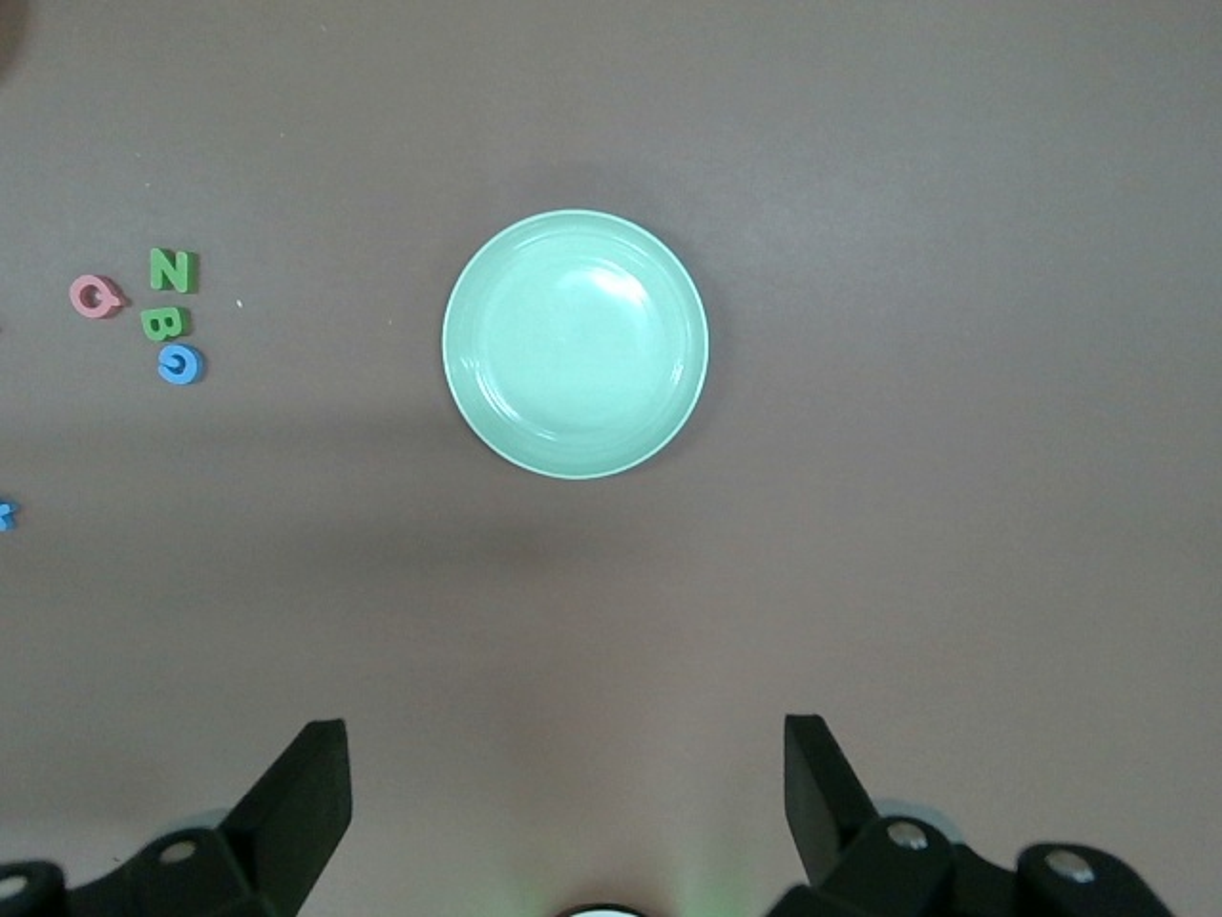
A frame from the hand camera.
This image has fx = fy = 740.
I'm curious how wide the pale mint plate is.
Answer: 0.197 metres.
